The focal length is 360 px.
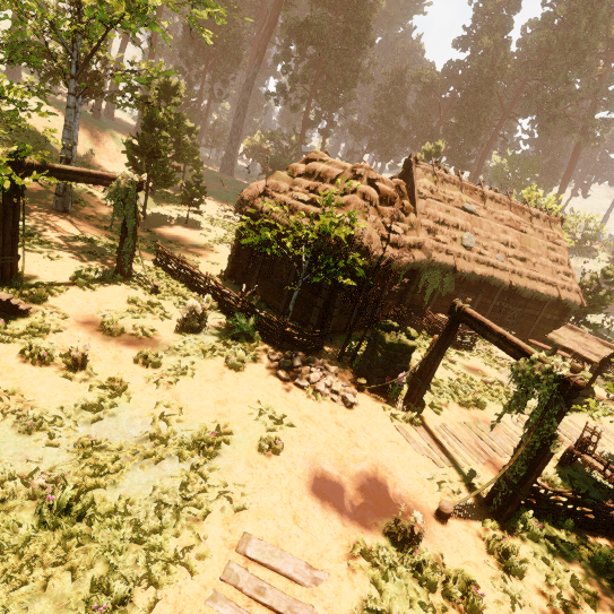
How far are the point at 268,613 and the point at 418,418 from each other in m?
6.55

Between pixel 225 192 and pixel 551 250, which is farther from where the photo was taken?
pixel 225 192

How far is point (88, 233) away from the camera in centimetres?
1640

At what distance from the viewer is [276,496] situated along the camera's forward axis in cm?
663

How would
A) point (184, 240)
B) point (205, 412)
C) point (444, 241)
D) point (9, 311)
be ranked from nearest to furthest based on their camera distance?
point (205, 412)
point (9, 311)
point (444, 241)
point (184, 240)

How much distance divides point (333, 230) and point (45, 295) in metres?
8.22

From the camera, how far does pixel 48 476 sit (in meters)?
5.55

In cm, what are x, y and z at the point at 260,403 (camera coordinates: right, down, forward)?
(-115, 239, 898)

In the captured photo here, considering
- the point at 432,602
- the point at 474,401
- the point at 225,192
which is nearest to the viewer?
the point at 432,602

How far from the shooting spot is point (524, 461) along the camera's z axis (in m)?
7.64

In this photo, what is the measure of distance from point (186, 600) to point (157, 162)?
68.9 ft

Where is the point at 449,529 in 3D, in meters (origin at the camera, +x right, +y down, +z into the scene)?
(2.88, 4.50, 7.31)

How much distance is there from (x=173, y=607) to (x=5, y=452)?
356 centimetres

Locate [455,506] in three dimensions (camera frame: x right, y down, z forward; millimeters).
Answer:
(3081, 4139, 7531)

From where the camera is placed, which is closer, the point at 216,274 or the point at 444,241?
the point at 216,274

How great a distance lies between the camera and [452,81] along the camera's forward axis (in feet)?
184

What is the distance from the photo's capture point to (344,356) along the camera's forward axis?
12.6 meters

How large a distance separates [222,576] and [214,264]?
50.1 feet

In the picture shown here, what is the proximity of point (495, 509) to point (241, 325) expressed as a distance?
8.37m

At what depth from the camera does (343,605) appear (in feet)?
17.0

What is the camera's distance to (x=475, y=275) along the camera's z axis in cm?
1919

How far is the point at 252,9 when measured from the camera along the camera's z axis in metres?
58.7

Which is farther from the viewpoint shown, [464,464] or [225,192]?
[225,192]
